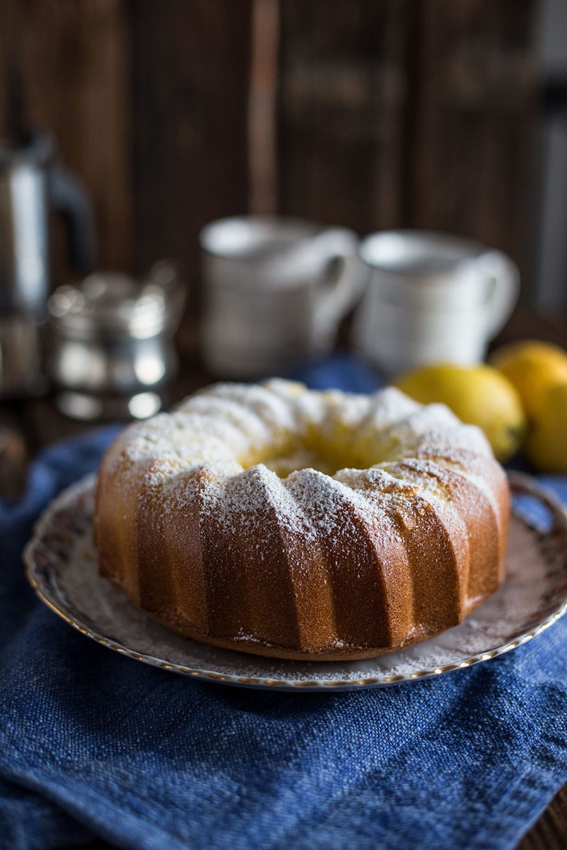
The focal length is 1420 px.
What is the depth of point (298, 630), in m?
0.677
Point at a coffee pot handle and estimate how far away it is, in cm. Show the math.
Pixel: (75, 215)
Edges: (58, 162), (90, 269)
Apparent span = √((90 - 58)² + (269 - 162)²) = 112 px
Real span ≈ 8.4 cm
Depth = focal length · real span / apparent span = 1420 · 8.4 / 112 = 106.5 cm
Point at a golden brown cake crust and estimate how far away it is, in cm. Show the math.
Pixel: (303, 520)
Edges: (95, 514), (506, 527)
Apparent span = √((506 - 95)² + (527 - 514)²) = 411 px
Real span ≈ 20.3 cm
Depth = focal length · real span / apparent span = 1420 · 20.3 / 411 = 70.1 cm
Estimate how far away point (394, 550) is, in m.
0.688
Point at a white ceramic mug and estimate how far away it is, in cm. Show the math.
Pixel: (431, 300)
Edges: (355, 320), (518, 274)
Apparent span = √((518 - 355)² + (320 - 274)²) = 169 px
Real span ≈ 12.1 cm
Depth = focal length · real span / apparent span = 1420 · 12.1 / 169 = 101.7 cm
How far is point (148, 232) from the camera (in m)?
1.382
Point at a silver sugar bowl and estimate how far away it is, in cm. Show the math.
Pixel: (114, 344)
Edges: (80, 418), (160, 262)
Apparent span = √((160 - 80)² + (418 - 262)²) = 175 px
Real span ≈ 12.2 cm
Depth = focal length · real span / apparent span = 1420 · 12.2 / 175 = 99.0 cm
